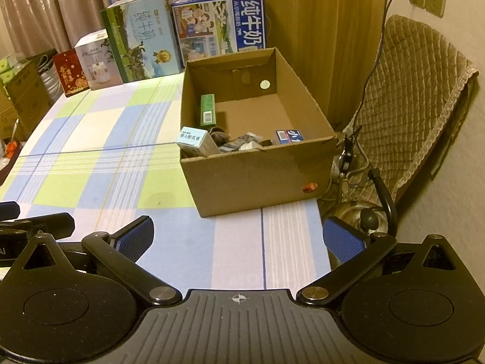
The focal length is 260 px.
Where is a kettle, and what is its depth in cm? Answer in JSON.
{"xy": [360, 214], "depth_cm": 51.1}
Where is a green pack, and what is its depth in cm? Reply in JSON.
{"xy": [206, 109], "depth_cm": 53.5}
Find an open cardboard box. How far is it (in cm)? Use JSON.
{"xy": [256, 176], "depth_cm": 36.1}
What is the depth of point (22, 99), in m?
1.074
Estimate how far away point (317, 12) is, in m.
0.771
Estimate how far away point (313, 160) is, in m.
0.356
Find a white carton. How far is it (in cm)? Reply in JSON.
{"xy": [193, 137], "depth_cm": 32.4}
